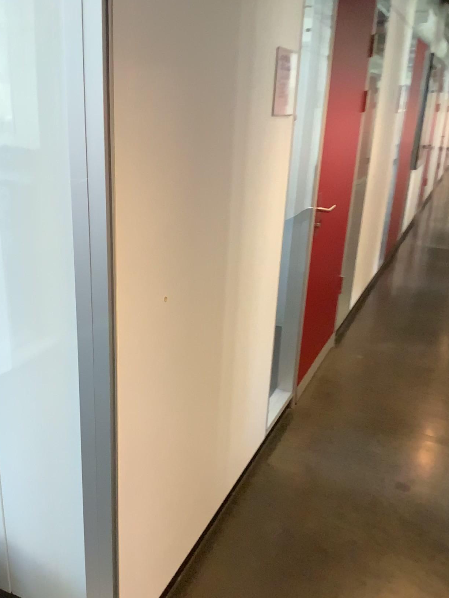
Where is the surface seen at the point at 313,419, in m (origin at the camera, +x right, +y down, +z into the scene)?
(0.46, 0.63, 3.02)

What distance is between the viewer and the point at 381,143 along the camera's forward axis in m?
3.49

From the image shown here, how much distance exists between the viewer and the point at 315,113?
2.65m

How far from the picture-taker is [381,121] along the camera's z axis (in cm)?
339

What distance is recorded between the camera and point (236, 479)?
2.44 m

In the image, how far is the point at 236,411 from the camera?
2.12 m

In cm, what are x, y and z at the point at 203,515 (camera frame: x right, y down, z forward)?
(-8, 78, 207)

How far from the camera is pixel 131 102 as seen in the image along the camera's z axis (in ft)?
3.91

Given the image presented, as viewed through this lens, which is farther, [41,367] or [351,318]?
[351,318]

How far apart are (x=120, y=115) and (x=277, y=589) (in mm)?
1604

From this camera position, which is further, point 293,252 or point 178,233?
point 293,252

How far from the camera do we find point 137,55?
1194mm

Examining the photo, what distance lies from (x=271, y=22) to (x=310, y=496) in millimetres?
1799

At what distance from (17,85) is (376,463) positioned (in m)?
2.18

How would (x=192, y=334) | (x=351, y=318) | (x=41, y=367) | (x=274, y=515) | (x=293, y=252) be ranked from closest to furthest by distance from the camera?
(x=41, y=367) < (x=192, y=334) < (x=274, y=515) < (x=293, y=252) < (x=351, y=318)

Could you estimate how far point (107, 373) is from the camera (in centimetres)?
128

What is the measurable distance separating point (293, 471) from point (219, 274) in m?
1.19

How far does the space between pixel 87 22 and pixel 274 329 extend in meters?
1.75

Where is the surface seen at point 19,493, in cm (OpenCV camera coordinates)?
(-58, 56, 164)

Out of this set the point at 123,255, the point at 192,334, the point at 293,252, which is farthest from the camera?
the point at 293,252

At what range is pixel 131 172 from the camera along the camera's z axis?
1.23 m

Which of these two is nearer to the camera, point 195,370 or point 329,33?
point 195,370

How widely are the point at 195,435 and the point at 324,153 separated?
84.7 inches
